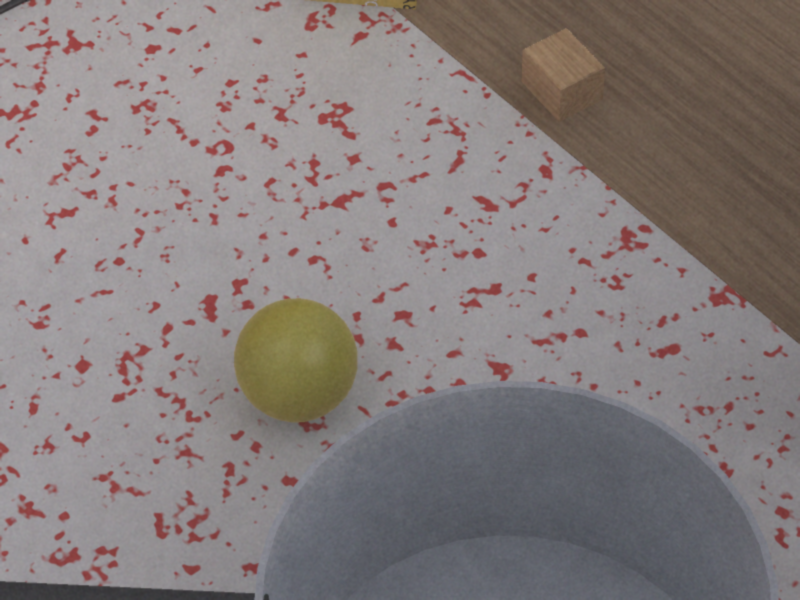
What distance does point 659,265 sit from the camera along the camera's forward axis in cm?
111.9

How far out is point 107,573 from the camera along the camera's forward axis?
102.2 cm

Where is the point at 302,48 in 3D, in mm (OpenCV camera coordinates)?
(-51, -132, 1211)

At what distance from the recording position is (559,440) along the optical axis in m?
0.962

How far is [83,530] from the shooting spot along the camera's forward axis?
3.397 ft

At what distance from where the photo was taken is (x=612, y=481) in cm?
97.2

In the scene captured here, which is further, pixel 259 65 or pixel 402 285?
pixel 259 65

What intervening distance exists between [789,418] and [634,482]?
0.431 ft

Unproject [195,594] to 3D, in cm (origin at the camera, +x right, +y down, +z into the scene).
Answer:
(-7.8, 11.2, 88.0)

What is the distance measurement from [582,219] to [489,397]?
217 mm

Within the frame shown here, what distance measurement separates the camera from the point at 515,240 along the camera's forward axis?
1.130 metres

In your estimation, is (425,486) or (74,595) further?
(425,486)

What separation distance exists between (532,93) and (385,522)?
11.55 inches

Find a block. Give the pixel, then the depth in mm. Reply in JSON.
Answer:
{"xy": [563, 74], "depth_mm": 1160}

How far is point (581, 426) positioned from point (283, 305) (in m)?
0.165

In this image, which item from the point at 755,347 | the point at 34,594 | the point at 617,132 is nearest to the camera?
the point at 34,594

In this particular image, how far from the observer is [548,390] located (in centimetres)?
93.7

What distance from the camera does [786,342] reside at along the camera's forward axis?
1.089 metres
